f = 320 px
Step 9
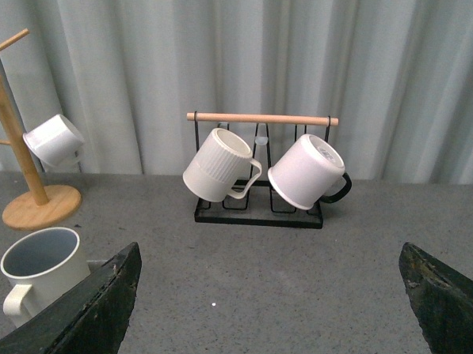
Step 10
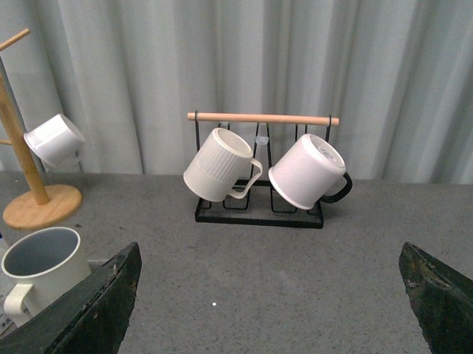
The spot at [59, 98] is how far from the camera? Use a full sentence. The range from the camera to the spot at [59, 98] is 0.641 m.
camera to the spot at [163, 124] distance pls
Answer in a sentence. The distance between the camera and the spot at [163, 124] comes out to 0.663 m.
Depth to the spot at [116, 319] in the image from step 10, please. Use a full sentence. In camera coordinates, the spot at [116, 319] in the image from step 10 has a depth of 0.082 m.
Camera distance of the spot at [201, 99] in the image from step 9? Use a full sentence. In camera coordinates, the spot at [201, 99] in the image from step 9 has a depth of 0.634 m.
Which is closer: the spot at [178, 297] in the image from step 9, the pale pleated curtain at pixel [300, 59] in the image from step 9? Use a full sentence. The nearer to the camera, of the spot at [178, 297] in the image from step 9 and the pale pleated curtain at pixel [300, 59] in the image from step 9, is the spot at [178, 297] in the image from step 9.
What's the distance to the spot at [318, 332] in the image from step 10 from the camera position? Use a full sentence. The photo places the spot at [318, 332] in the image from step 10 at a depth of 0.377 m.
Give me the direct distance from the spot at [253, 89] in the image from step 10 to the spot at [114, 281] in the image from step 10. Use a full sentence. A string stretched from the spot at [253, 89] in the image from step 10 to the spot at [114, 281] in the image from step 10 would measure 0.580 m.
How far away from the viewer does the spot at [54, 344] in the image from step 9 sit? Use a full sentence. The spot at [54, 344] in the image from step 9 has a depth from the camera of 0.060 m.
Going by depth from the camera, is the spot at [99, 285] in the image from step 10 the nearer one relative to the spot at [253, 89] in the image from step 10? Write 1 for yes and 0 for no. 1
